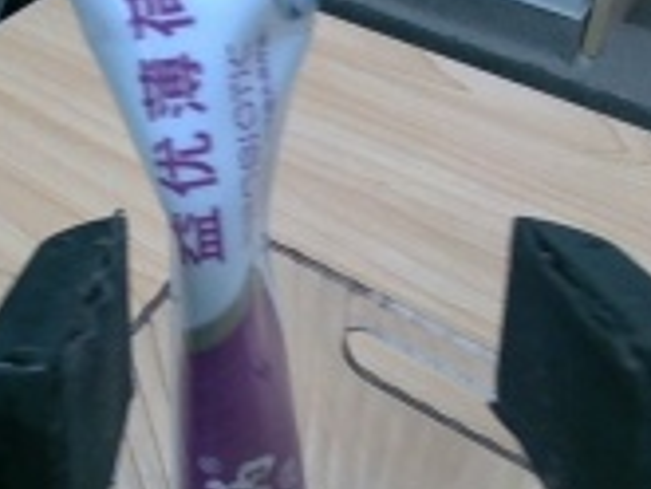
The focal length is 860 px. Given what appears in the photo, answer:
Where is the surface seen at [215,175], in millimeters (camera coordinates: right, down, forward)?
(-13, -8, 98)

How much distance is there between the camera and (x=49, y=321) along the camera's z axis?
0.08 meters

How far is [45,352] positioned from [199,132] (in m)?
0.04

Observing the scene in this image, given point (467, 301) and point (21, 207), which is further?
point (21, 207)

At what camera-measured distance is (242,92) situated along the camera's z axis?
0.344 feet

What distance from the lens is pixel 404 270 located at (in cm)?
31.2

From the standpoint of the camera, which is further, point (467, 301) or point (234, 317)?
point (467, 301)

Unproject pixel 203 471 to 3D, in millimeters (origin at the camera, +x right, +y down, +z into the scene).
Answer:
(-20, 36, 135)

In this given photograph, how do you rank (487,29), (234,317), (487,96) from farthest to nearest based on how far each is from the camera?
(487,29)
(487,96)
(234,317)

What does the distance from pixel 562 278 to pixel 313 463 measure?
4.47 inches

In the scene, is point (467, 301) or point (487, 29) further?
point (487, 29)

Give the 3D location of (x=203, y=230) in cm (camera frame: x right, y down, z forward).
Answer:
(-1.4, -0.2, 9.6)

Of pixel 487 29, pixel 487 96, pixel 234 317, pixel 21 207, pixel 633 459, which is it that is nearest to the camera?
pixel 633 459

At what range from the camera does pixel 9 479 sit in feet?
0.23

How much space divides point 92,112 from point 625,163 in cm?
22.4

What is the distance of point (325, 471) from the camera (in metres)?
0.19

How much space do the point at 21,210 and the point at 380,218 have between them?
0.14 meters

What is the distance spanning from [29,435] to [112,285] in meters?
0.02

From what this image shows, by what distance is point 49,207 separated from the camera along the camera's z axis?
1.084 ft

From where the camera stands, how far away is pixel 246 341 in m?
0.12

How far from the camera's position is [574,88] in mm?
1360

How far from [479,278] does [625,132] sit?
10.6 centimetres

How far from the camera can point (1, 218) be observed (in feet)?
1.07
